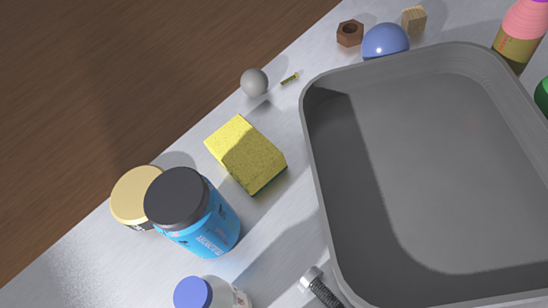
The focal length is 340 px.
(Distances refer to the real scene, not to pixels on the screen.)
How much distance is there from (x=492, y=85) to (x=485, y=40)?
0.345ft

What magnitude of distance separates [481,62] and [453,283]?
275 mm

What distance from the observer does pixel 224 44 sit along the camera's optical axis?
5.683ft

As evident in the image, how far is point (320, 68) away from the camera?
528mm

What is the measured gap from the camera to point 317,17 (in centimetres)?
169.4

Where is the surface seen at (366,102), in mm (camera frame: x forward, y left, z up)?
(473, -130, 71)

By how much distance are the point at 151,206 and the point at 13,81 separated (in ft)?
7.139

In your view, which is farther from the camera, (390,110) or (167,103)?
(167,103)

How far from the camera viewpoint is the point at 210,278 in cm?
30.6

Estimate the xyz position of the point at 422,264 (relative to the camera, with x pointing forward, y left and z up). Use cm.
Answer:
(35.5, -15.6, -11.7)

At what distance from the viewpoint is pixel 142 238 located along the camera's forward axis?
0.441 meters

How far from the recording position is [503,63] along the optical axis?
1.309ft

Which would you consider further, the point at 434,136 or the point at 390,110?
the point at 390,110

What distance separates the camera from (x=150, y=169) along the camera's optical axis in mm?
451

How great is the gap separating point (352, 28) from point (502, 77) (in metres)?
0.230

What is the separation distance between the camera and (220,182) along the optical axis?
46.0cm

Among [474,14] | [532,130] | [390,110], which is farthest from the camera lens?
[474,14]

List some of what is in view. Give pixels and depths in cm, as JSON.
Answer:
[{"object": "cube", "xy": [414, 19], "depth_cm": 50.3}, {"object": "bolt", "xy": [318, 288], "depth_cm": 34.8}, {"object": "ball", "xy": [385, 41], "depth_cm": 44.6}, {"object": "nut", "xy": [350, 29], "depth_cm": 54.6}]
